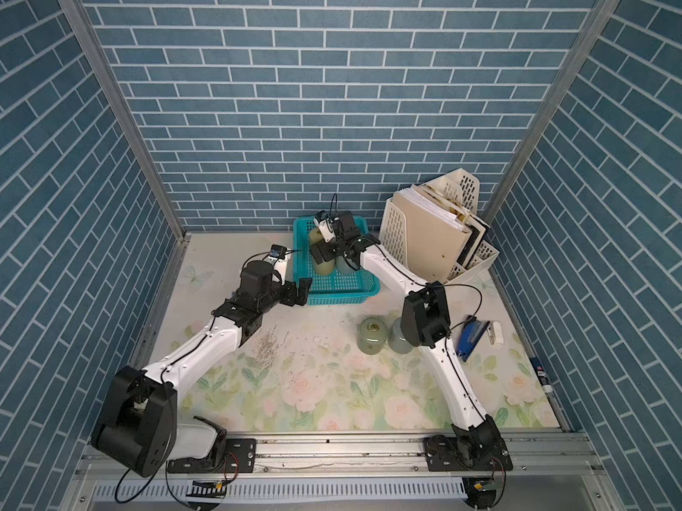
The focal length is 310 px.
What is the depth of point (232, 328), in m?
0.579
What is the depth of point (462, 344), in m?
0.932
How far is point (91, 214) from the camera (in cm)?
78.0
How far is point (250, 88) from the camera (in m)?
0.861
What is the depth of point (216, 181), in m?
1.098
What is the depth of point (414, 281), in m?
0.685
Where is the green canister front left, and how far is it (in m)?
(371, 333), 0.873 m
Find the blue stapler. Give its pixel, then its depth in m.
(474, 328), 0.954 m
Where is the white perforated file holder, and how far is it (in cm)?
(462, 185), 108.2 cm
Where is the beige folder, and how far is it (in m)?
(435, 245), 0.840 m
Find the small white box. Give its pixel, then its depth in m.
(497, 336), 0.935 m
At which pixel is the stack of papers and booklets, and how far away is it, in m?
(434, 203), 0.886 m
